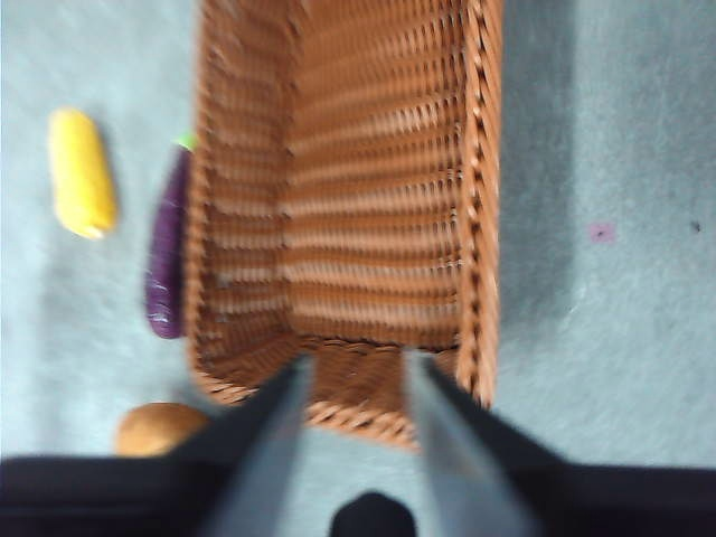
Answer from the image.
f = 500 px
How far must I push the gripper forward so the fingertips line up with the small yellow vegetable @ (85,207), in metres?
That'd be 0.332 metres.
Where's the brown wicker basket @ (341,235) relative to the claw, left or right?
For the brown wicker basket @ (341,235), it's left.
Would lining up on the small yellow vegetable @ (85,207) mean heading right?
nope
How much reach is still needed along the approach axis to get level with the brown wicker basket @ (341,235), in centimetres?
The brown wicker basket @ (341,235): 18.4 centimetres.
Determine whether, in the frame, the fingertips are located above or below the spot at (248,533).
In the frame, the fingertips are above the spot at (248,533).
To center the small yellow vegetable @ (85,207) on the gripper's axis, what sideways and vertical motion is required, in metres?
You'd move 0.248 metres left and 0.041 metres down.
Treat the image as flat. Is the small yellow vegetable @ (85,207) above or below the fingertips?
The small yellow vegetable @ (85,207) appears above the fingertips in the image.
